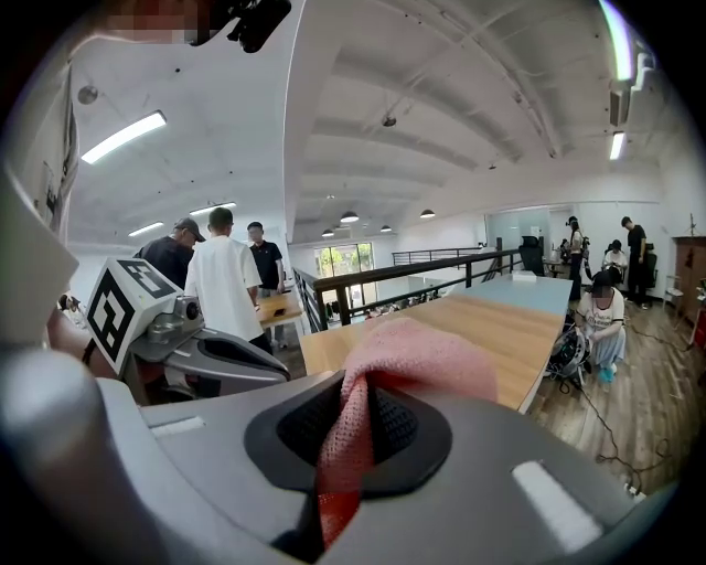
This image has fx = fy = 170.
The distance between the lens and pixel (x=351, y=169) is 4.07 metres.
When pixel (x=408, y=193) and pixel (x=493, y=183) are compared by camera distance, the farther is pixel (x=408, y=193).
Of pixel (x=346, y=188) and pixel (x=222, y=298), the camera is closer to pixel (x=222, y=298).
The depth at pixel (x=415, y=160) is 3.92 metres.
Looking through the camera, pixel (x=485, y=192) is about 4.11 metres away.
distance from pixel (x=346, y=188) to pixel (x=222, y=298) is roughly 5.19 metres
Taking depth into account, pixel (x=485, y=192) and pixel (x=493, y=183) are 0.38 metres apart.
